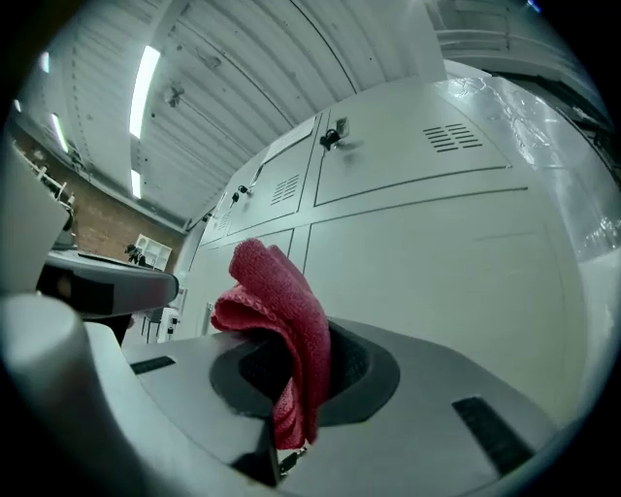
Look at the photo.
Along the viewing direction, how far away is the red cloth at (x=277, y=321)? about 2.6 inches
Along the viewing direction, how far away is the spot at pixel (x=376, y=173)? about 6.6 inches
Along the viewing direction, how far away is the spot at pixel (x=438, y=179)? about 4.7 inches
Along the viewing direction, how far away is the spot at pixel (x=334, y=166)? about 8.8 inches
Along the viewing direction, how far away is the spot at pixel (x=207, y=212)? about 108.8 inches
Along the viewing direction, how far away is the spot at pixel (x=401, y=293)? about 4.2 inches
